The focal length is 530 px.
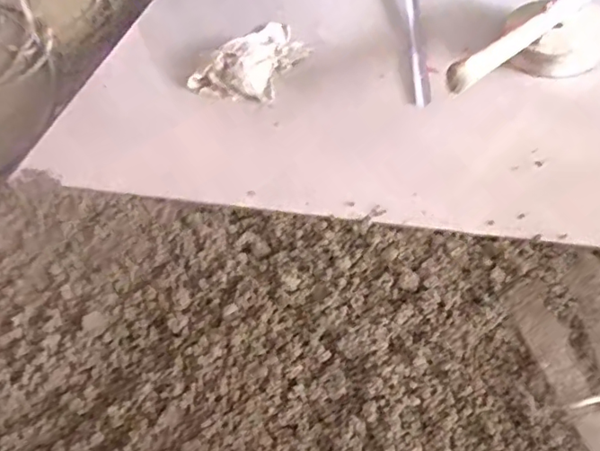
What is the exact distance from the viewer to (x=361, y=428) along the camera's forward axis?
1.697 ft

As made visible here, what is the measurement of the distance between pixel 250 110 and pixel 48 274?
379 mm

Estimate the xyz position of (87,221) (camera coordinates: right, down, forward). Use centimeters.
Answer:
(-29.2, -0.4, 78.9)

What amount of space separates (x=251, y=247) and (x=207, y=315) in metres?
0.12

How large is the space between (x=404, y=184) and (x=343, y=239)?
11.7 cm

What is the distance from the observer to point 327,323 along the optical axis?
0.60m

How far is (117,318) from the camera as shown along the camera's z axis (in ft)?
2.23

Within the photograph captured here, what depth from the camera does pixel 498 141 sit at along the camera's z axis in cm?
73.9

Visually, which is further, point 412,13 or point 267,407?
point 412,13

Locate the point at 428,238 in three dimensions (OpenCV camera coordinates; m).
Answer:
(0.166, 0.017, 0.662)

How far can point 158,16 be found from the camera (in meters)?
1.11

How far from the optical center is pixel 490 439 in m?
0.48

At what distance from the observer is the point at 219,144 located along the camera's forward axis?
3.040 feet

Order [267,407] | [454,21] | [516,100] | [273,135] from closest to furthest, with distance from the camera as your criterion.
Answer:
[267,407]
[516,100]
[273,135]
[454,21]

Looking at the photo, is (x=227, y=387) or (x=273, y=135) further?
(x=273, y=135)

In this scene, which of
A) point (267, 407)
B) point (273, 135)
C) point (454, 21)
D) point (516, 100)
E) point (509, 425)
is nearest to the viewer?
point (509, 425)

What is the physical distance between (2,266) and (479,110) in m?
0.70

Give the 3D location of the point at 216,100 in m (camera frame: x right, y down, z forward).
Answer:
(-0.135, -0.209, 0.934)

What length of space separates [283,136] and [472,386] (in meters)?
0.49

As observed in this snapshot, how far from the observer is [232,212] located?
772 mm

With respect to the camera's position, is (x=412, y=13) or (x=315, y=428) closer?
(x=315, y=428)

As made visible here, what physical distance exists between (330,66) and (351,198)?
1.041 ft

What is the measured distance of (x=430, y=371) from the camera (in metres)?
0.54
